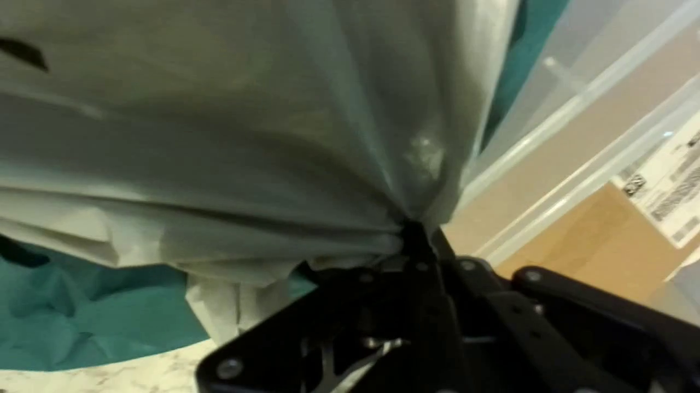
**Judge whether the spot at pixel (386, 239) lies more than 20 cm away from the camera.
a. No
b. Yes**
a. No

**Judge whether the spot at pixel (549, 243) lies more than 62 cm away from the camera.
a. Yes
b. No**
b. No

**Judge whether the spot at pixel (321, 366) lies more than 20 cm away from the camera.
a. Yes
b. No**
b. No

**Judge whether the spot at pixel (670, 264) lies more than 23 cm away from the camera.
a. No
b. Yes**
b. Yes

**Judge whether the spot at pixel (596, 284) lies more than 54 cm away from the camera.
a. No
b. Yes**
a. No

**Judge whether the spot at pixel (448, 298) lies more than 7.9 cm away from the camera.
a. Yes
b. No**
a. Yes

